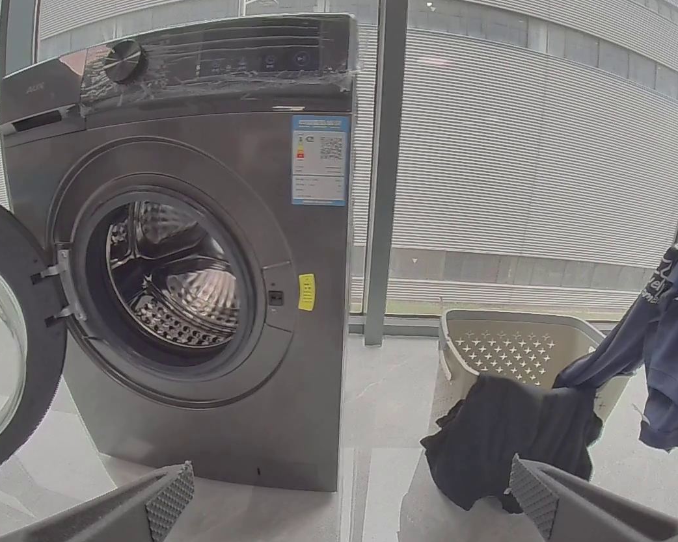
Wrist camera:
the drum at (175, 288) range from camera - 793 mm
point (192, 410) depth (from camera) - 557 mm
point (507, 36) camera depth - 966 mm
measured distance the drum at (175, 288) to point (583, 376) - 891 mm
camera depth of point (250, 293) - 477 mm
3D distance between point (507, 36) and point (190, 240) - 1205 mm
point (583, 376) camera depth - 475 mm
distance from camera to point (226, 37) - 357 mm
